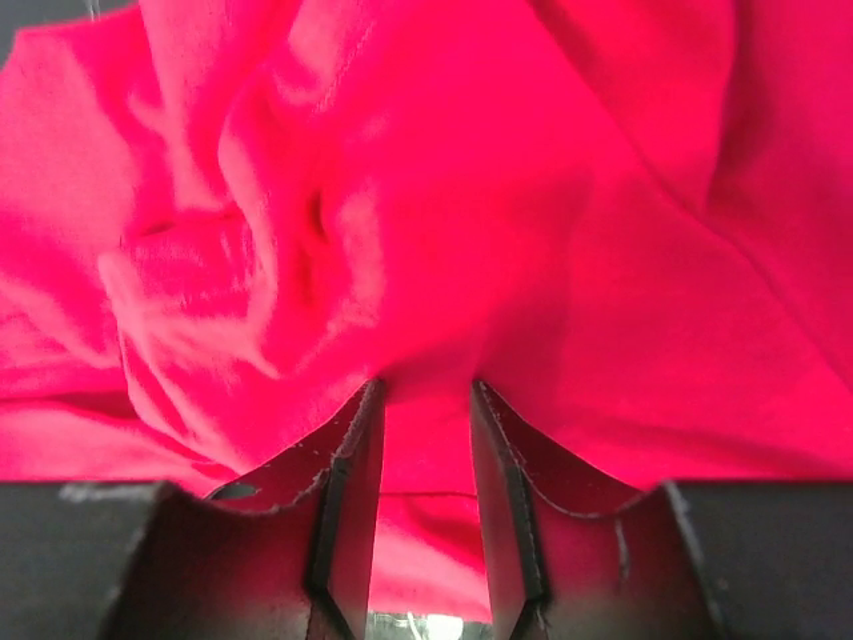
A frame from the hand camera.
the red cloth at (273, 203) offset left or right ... 4 centimetres to the left
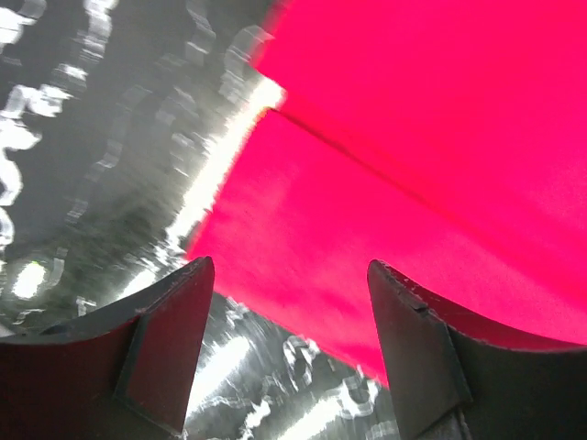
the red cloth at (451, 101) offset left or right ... 8 centimetres to the right
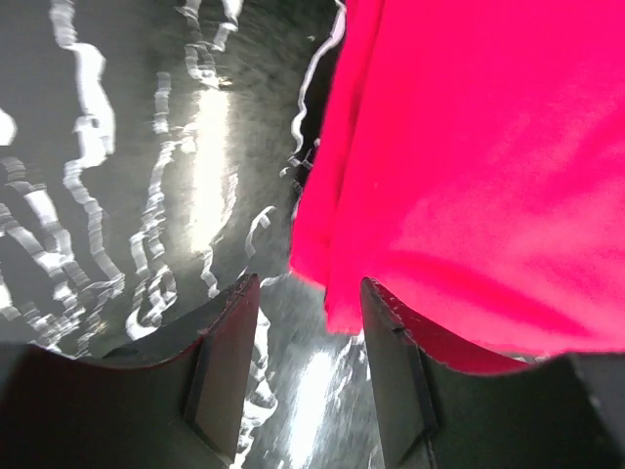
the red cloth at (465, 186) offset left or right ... 7 centimetres to the right
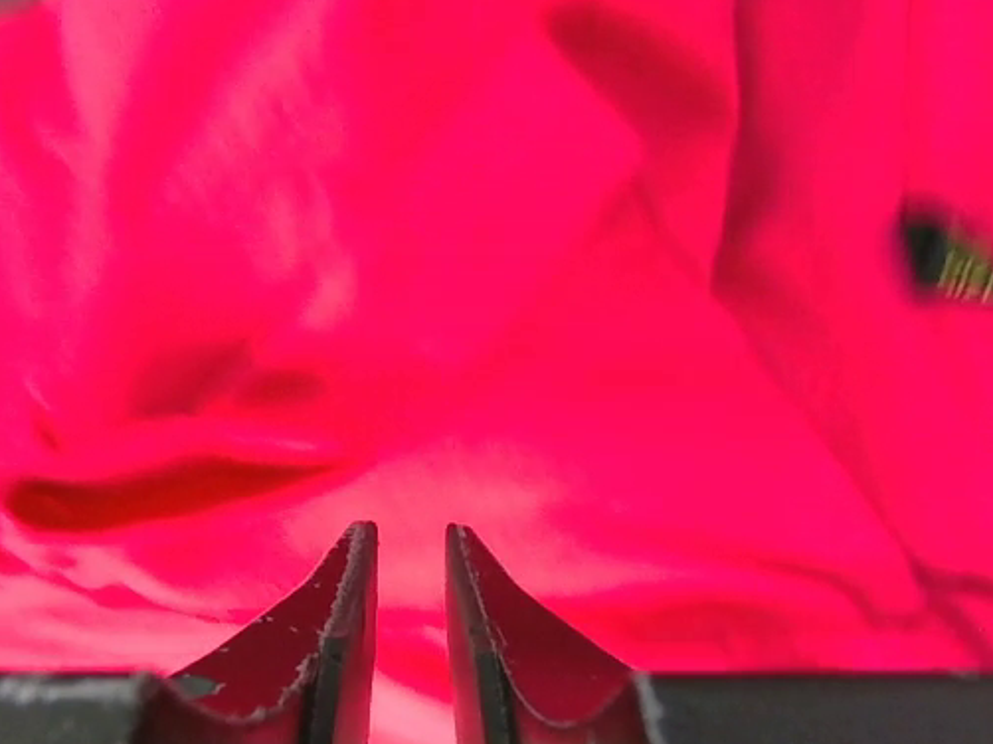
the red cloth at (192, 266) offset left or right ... 5 centimetres to the left
